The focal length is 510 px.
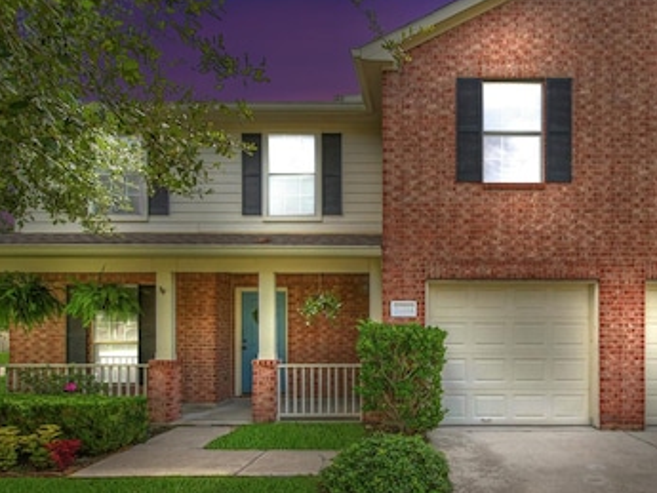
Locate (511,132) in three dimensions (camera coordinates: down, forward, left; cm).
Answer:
(-184, 816, -299)

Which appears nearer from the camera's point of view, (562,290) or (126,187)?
(562,290)

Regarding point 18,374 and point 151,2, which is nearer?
point 151,2

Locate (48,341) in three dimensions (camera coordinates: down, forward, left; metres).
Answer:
(2.10, 11.98, 5.71)

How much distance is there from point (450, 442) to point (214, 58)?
5.58m

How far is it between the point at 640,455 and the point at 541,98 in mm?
5625

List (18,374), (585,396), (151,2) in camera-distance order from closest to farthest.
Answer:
(151,2) < (585,396) < (18,374)

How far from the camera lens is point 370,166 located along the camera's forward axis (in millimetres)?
10690

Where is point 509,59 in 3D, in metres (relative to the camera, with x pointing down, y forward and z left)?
(-2.97, 8.24, -2.95)

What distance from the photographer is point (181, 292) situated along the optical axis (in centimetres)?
1167

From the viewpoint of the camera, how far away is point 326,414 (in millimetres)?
8869

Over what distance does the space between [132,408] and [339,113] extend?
6345mm

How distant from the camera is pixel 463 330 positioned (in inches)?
316

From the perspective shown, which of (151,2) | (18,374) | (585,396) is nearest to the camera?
(151,2)

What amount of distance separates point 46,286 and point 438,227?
7584mm

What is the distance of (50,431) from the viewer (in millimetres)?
6888

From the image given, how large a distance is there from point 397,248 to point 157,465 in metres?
4.43

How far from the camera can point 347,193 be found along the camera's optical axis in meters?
10.7

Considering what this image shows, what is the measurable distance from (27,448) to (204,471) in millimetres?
2268

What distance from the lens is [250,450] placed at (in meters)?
7.03

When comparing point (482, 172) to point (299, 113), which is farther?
point (299, 113)

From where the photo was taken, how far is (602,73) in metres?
7.91

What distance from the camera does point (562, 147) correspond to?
788 centimetres
